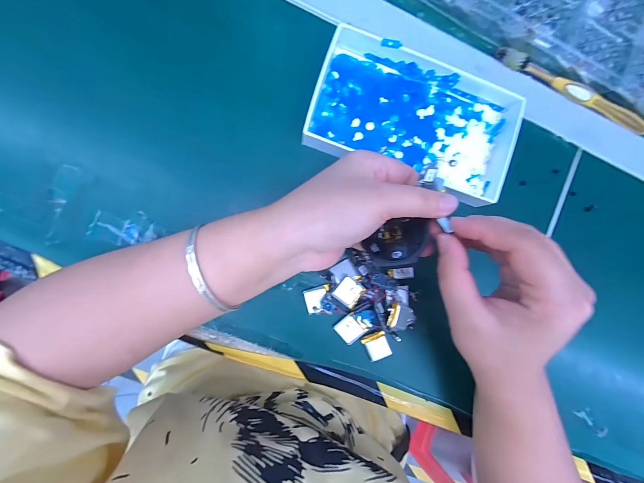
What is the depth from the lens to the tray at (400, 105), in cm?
25.6
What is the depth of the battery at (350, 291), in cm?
25.0
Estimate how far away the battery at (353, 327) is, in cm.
25.5
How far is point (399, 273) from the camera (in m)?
0.257
